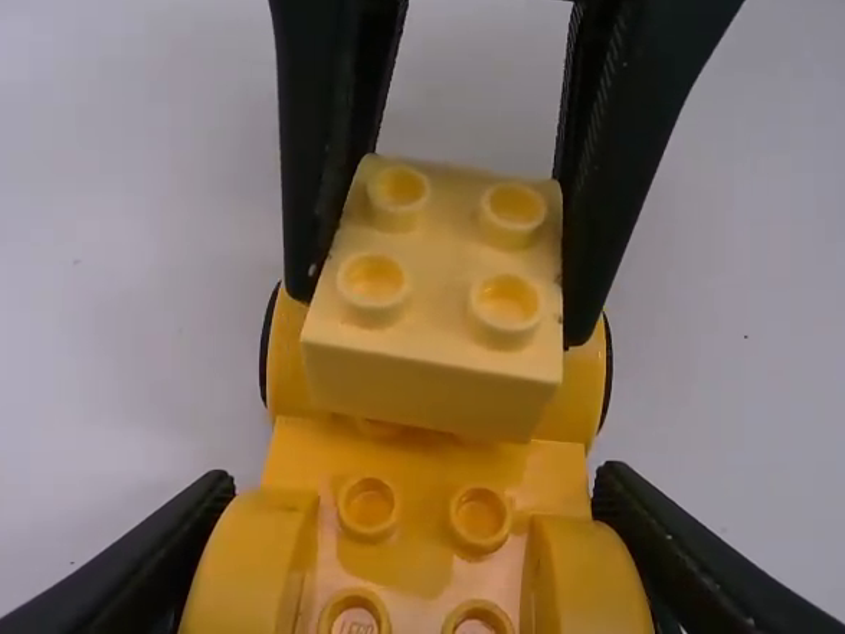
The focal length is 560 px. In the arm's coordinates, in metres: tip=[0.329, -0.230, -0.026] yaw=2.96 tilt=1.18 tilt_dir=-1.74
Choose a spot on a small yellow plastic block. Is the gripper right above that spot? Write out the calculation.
Small yellow plastic block: pixel (432, 330)
Spot straight below the gripper: (414, 497)
Offset right in the picture: about 0.004 m
Offset up in the picture: about 0.008 m
Picture right, in the arm's axes = (cos(yaw), sin(yaw)) = (cos(2.96), sin(2.96)) = (-0.984, 0.181)
Picture up, in the arm's axes = (-sin(yaw), cos(yaw)) = (-0.181, -0.984)
Move = offset right * picture right + offset up * picture up = 0.004 * (-0.984, 0.181) + 0.008 * (-0.181, -0.984) = (-0.005, -0.007) m
Goal = tip + move = (0.329, -0.230) + (-0.005, -0.007) = (0.324, -0.237) m
Distance to move = sqrt((-0.005)^2 + (-0.007)^2) = 0.009 m
Lined up (within 0.02 m)? 0.009 < 0.02, so yes
